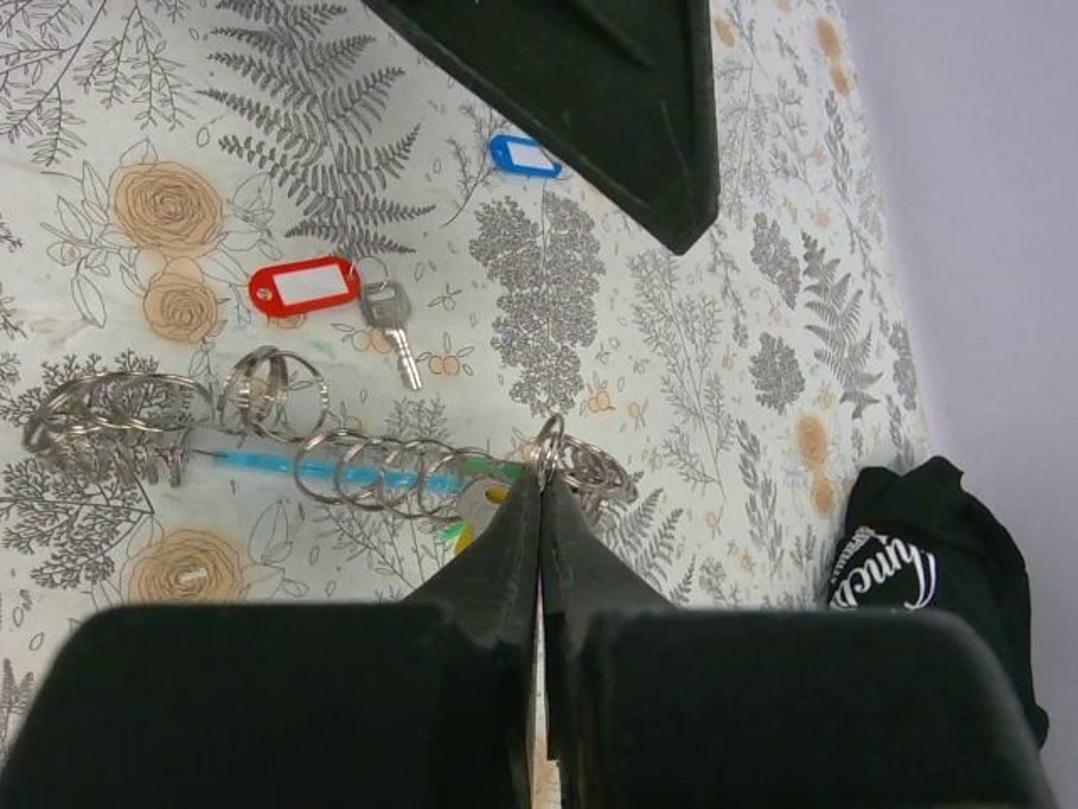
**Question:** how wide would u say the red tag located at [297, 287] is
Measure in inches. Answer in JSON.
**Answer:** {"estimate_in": 0.8}

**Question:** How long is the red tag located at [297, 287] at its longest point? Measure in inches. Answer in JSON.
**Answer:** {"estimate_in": 1.8}

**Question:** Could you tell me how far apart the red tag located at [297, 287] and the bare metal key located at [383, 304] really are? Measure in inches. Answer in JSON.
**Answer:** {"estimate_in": 1.5}

